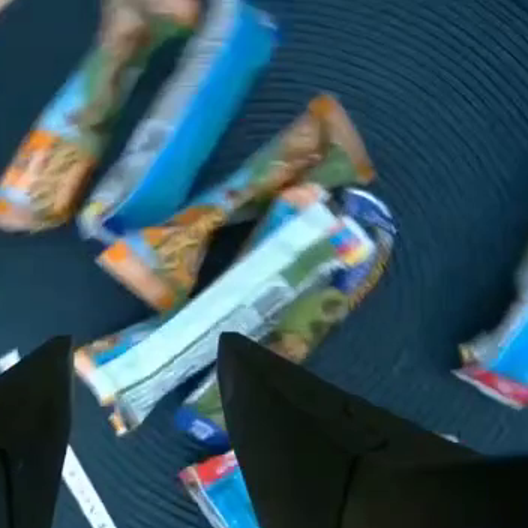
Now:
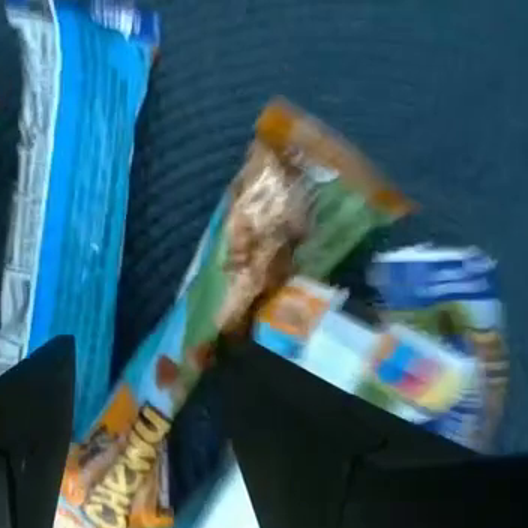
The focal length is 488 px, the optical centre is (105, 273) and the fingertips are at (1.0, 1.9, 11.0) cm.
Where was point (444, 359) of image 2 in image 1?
[362, 239]
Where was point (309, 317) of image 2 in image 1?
[308, 198]
